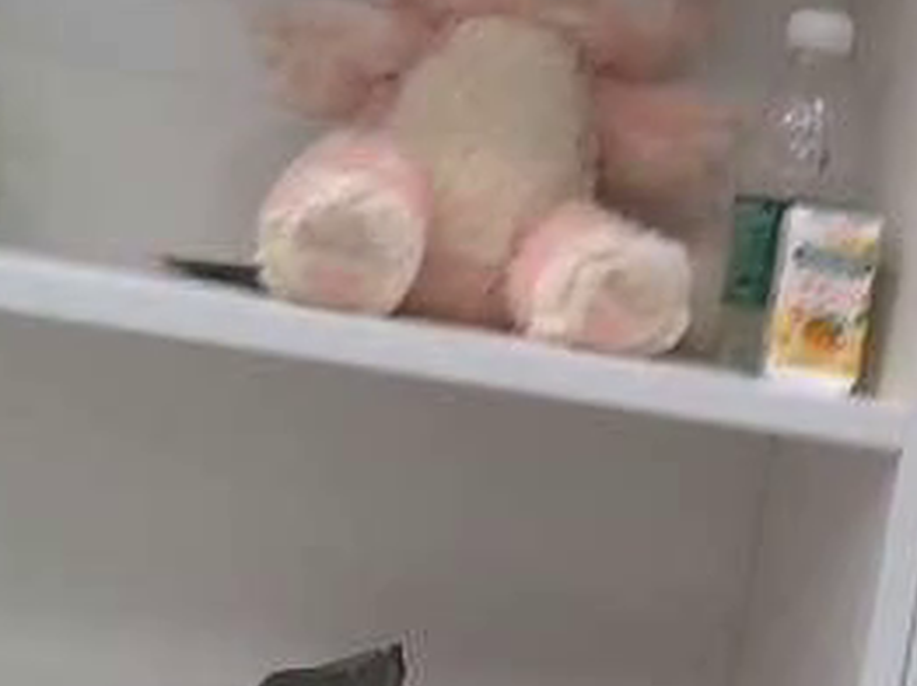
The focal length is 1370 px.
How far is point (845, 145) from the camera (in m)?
0.657
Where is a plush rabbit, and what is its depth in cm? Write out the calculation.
Pixel: (512, 155)
Edge pixels: (263, 34), (716, 106)
Apparent size = sqrt((716 - 263)**2 + (106 - 34)**2) = 459 px
True size ~ 22.1 cm
Distance = focal length * true size / apparent size = 1370 * 22.1 / 459 = 66.0 cm
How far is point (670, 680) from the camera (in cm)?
81.1
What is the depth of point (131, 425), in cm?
75.7
